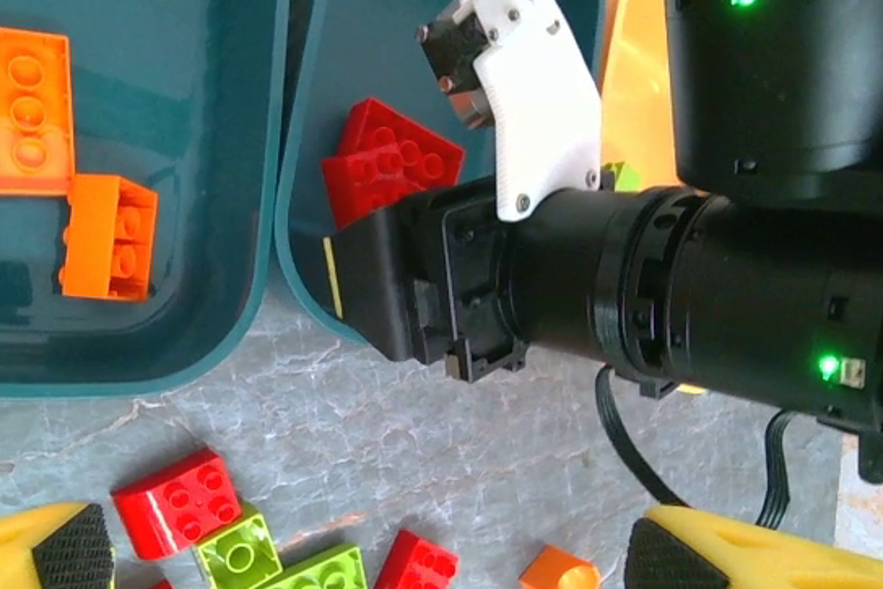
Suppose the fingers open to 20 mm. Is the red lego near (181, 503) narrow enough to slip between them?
no
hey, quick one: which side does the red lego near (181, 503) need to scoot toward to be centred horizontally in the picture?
right
